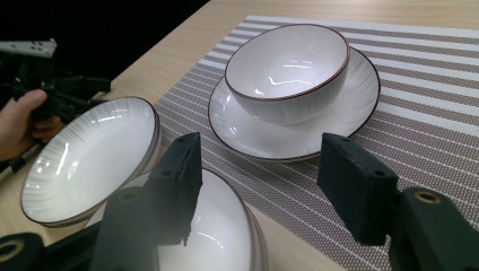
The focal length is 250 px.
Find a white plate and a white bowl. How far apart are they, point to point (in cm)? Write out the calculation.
White plate: at (356, 106), depth ≈ 24.7 cm
White bowl: at (288, 68), depth ≈ 26.5 cm
Offset across the image ≈ 7.8 cm
Depth offset = 26.5 - 24.7 = 1.8 cm
Total distance = √(offset across the image² + depth offset²) = √(7.8² + 1.8²) = 8.0 cm
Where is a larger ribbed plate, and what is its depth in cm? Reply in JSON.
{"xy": [85, 153], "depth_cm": 34.3}
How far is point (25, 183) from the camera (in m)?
0.29
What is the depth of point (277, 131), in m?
0.27
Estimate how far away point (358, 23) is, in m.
0.35
